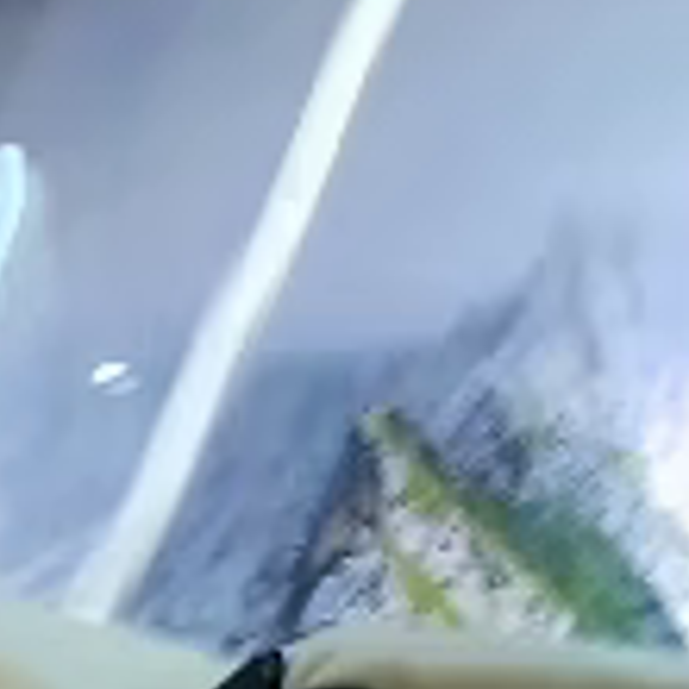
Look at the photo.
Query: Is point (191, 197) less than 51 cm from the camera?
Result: no
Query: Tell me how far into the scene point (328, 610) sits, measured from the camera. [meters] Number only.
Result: 0.680
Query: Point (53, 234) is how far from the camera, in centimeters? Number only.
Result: 97.9
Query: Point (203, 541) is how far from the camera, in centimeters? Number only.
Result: 75.2
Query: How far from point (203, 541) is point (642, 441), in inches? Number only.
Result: 9.4
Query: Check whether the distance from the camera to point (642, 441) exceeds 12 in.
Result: yes
